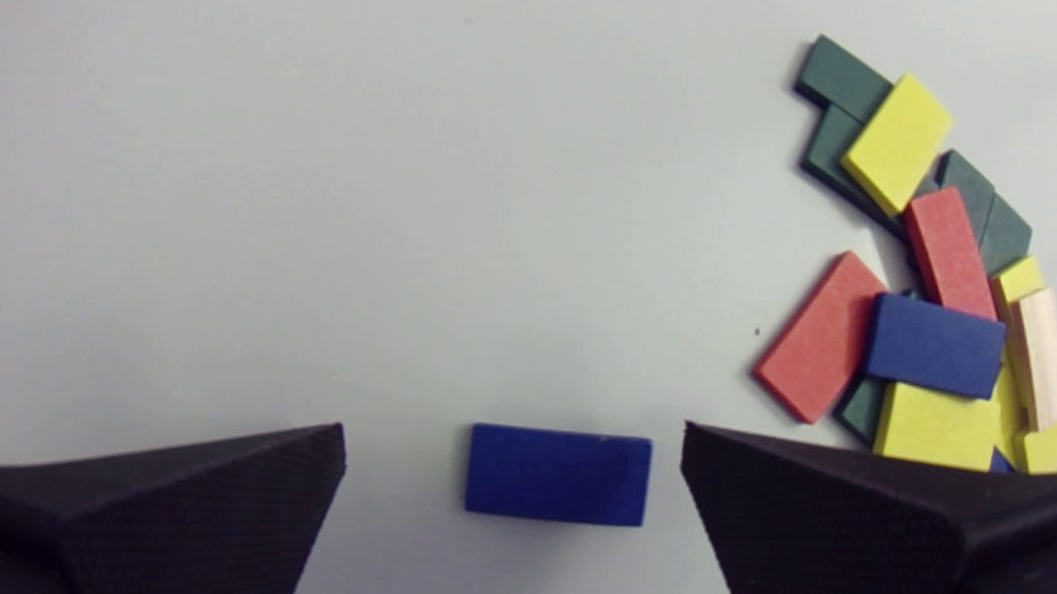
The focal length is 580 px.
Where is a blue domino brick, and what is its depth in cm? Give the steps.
Position in the image: (548, 475)
Endpoints: (468, 467), (646, 483)
Span in pixels = √((646 - 468)² + (483 - 467)²) = 179 px
Real span ≈ 4.2 cm
Distance = focal length × real span / span in pixels = 580 × 4.2 / 179 = 13.6 cm
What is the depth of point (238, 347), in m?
0.141
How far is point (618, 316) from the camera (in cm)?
13.7
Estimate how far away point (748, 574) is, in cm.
8.0
